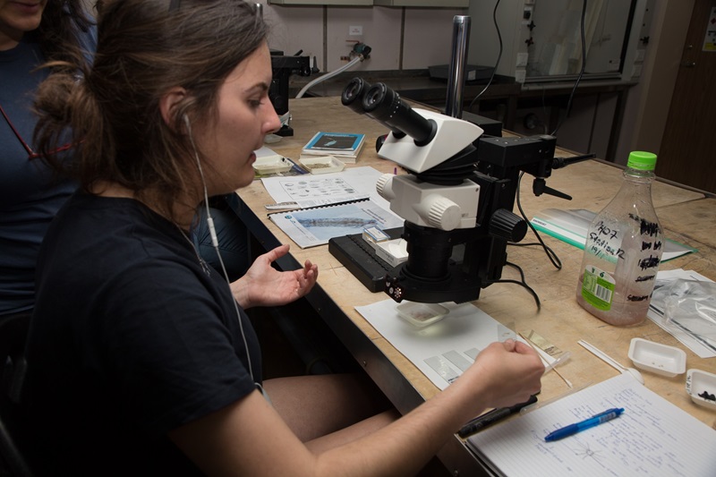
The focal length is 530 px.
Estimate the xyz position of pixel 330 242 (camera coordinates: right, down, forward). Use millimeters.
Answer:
(-59, 8, 1144)

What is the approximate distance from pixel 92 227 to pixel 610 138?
4.00m

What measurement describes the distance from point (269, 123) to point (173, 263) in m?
0.24

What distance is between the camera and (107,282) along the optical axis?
22.2 inches

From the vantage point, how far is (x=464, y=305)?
0.97 m

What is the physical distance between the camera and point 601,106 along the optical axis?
12.8ft

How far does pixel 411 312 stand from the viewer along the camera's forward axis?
0.91m

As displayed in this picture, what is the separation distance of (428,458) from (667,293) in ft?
2.11

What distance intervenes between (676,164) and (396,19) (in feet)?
7.73

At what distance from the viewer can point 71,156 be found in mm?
681

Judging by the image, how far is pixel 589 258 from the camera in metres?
0.97

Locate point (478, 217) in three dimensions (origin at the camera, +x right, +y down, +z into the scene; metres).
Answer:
(0.19, -0.03, 0.85)

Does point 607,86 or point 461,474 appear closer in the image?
point 461,474

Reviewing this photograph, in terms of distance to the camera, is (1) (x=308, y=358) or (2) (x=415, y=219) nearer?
(2) (x=415, y=219)

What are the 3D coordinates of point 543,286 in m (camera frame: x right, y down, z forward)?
(0.37, 0.10, 1.04)

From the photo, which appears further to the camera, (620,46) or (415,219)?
(620,46)

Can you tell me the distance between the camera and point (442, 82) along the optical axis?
342 centimetres

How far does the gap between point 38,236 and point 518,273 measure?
1048 mm

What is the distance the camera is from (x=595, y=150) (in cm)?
401

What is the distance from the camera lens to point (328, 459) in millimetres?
608

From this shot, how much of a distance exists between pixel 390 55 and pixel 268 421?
11.2 feet

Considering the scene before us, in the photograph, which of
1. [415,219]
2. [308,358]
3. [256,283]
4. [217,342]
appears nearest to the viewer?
[217,342]

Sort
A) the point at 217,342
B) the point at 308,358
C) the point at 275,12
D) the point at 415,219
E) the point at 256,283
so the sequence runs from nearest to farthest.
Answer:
1. the point at 217,342
2. the point at 415,219
3. the point at 256,283
4. the point at 308,358
5. the point at 275,12
